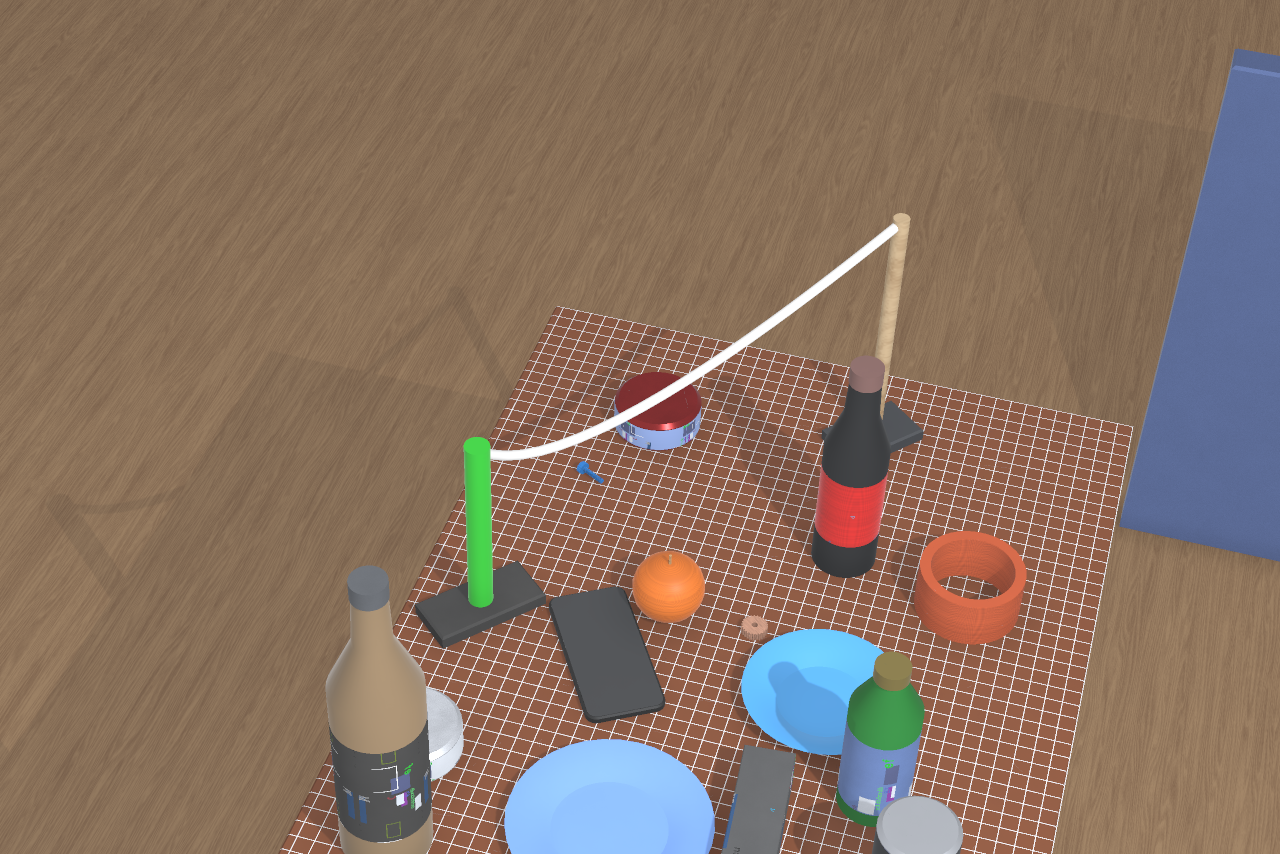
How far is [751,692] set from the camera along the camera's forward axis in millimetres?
1941

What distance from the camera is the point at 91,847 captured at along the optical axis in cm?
291.6

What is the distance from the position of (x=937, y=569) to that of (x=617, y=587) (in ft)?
0.963

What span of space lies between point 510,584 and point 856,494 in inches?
12.67

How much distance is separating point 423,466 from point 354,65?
112.7 cm

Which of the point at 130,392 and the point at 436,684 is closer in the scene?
the point at 436,684

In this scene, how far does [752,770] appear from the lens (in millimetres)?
1847

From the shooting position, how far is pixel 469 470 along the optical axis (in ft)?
6.219

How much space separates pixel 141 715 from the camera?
308.2cm

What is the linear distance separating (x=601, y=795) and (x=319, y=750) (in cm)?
125.2

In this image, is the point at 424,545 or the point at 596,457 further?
the point at 424,545

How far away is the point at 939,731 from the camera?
193.6 cm

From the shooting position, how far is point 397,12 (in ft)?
14.509

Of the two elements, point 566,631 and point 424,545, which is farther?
point 424,545

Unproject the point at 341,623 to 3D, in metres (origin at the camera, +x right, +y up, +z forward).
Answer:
(-0.428, -0.282, 3.219)

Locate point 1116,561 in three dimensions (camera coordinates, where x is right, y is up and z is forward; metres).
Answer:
(0.713, -0.201, 3.359)

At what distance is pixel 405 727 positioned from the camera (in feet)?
5.578

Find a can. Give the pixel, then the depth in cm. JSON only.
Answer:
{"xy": [661, 419], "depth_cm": 216.9}
